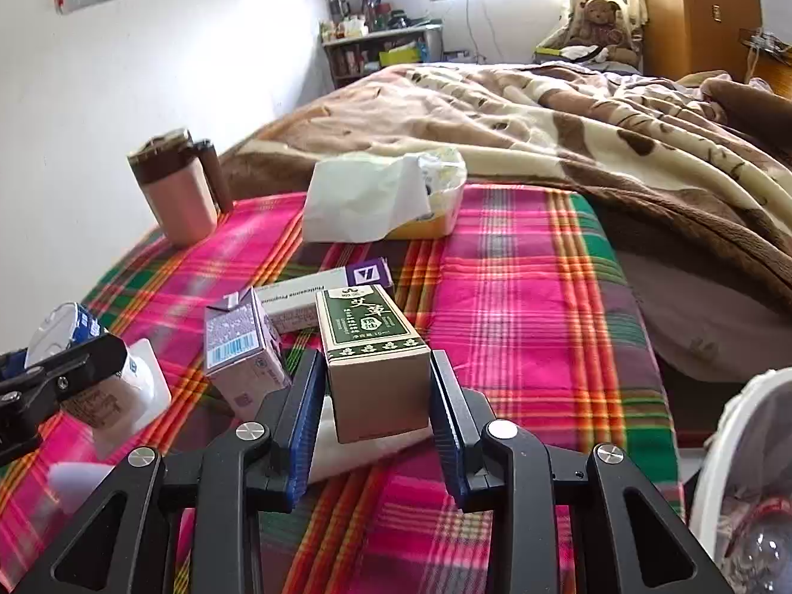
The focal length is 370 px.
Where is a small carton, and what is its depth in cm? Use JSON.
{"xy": [376, 358], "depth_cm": 10.2}
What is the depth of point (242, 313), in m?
0.21
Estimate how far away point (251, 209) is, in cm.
45.2
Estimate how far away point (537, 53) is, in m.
1.77
